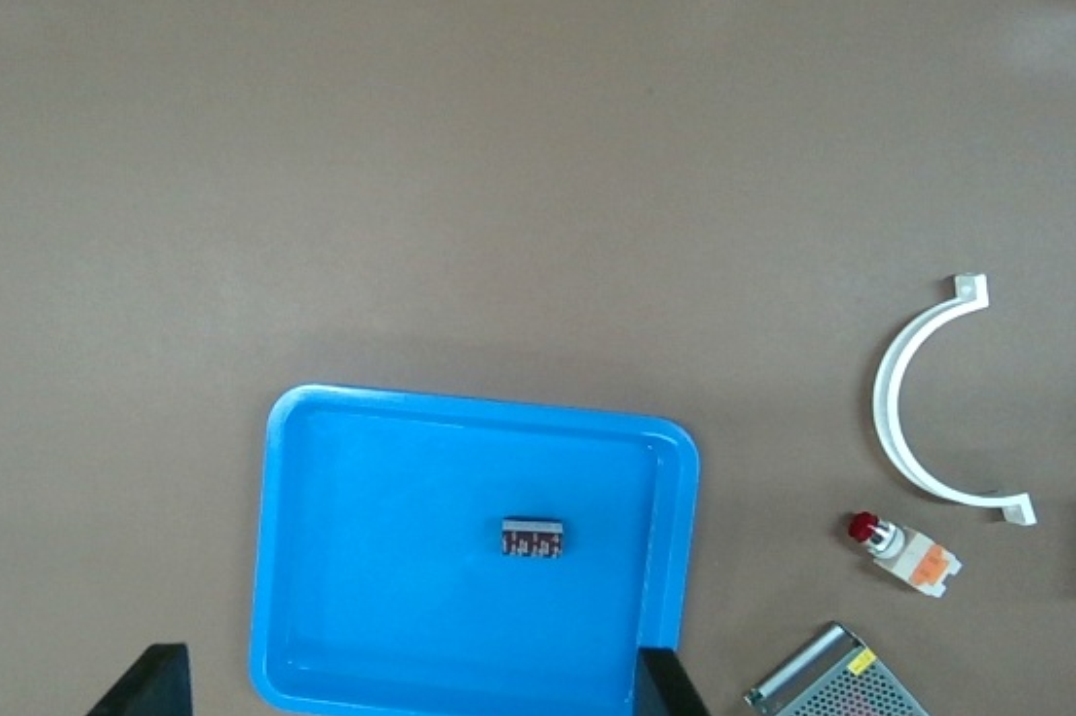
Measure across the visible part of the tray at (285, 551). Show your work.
True size ≈ 33.6 cm
Edges: (258, 545), (686, 589)
Size in pixels = √((686 - 258)² + (589 - 545)²) = 430 px
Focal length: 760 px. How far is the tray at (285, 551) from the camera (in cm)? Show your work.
Distance from the camera = focal length · true size / size in pixels = 760 · 33.6 / 430 = 59.4 cm
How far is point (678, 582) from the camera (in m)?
0.58
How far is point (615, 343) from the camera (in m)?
0.60
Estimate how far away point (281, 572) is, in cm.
60.8
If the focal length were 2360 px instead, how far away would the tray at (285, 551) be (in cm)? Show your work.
Distance from the camera = focal length · true size / size in pixels = 2360 · 33.6 / 430 = 184.4 cm
